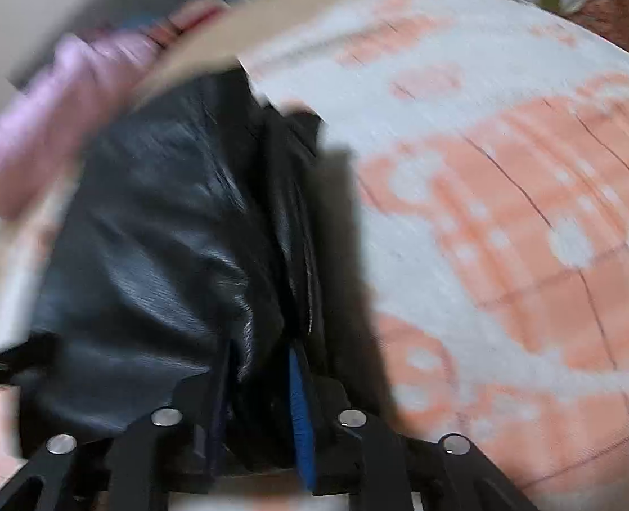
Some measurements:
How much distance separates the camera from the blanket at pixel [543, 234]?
5.8 inches
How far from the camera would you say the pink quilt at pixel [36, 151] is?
31.8 inches
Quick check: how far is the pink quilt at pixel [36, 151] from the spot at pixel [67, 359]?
42.2 inches
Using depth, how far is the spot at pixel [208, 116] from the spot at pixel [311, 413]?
7.2 inches
